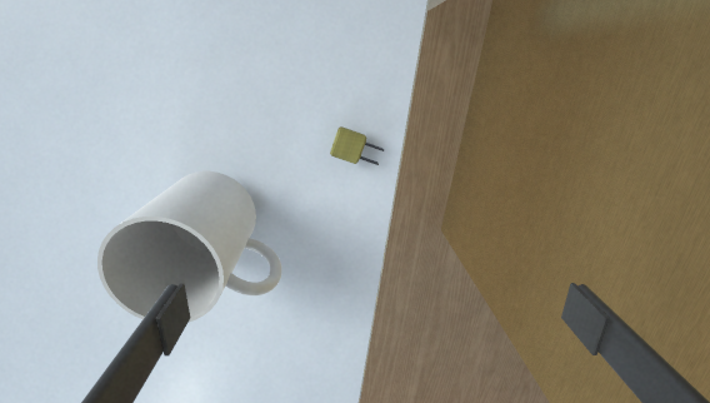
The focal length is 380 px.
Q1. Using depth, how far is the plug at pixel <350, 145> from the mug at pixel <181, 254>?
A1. 0.179 meters

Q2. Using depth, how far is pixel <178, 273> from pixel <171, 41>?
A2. 0.187 meters

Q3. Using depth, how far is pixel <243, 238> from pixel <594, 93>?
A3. 0.626 meters

